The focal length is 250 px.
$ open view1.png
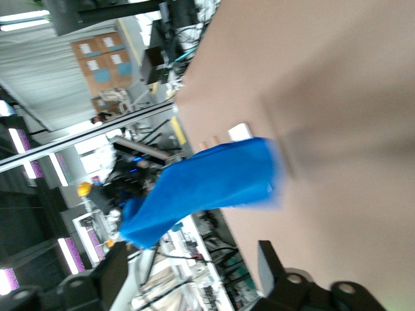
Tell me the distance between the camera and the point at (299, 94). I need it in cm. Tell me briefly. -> Around 55.8 centimeters.
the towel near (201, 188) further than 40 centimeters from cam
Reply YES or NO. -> NO.
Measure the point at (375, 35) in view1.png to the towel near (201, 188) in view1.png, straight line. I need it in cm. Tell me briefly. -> 35.4 centimeters or so.
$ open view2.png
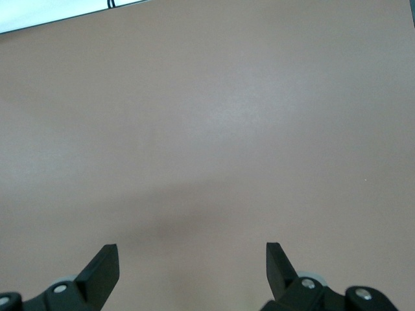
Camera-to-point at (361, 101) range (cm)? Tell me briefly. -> Somewhere near 65.0 centimeters.
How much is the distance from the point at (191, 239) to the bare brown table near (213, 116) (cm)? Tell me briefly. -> Around 33.5 centimeters.
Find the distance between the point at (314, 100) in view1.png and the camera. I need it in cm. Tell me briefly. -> Its depth is about 52.7 centimeters.
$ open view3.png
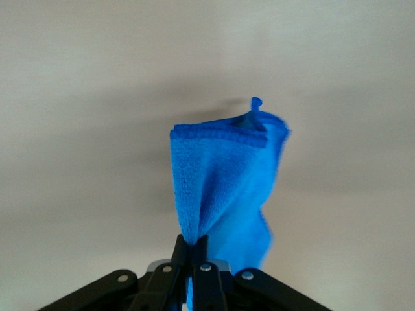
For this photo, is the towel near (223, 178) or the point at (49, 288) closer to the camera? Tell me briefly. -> The towel near (223, 178) is closer.
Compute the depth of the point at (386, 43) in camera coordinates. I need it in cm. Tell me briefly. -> 28.9 centimeters.
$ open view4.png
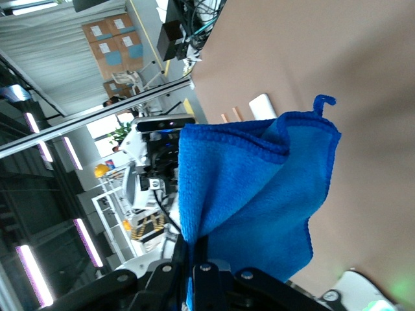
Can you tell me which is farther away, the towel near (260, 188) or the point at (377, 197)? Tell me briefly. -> The point at (377, 197), by depth.
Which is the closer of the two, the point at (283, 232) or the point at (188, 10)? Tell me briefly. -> The nearer one is the point at (283, 232).
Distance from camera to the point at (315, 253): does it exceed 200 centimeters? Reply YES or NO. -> NO.
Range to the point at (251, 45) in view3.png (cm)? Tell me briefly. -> 30.6 centimeters from the camera.
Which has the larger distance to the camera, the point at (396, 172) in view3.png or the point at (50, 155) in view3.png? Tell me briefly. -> The point at (50, 155) in view3.png lies farther out.
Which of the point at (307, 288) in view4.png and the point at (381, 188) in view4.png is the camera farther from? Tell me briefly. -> Probably the point at (307, 288) in view4.png.
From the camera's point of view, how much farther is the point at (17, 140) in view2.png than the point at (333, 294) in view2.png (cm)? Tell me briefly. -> Approximately 56.6 centimeters.
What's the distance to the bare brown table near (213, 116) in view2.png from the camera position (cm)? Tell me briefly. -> Around 66.0 centimeters.
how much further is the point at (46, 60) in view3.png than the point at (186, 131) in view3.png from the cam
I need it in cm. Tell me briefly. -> Close to 19.8 centimeters.
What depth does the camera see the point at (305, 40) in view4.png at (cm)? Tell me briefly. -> I'd estimate 58.4 centimeters.
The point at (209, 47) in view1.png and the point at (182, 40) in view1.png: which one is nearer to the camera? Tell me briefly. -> The point at (209, 47) in view1.png sits closer.
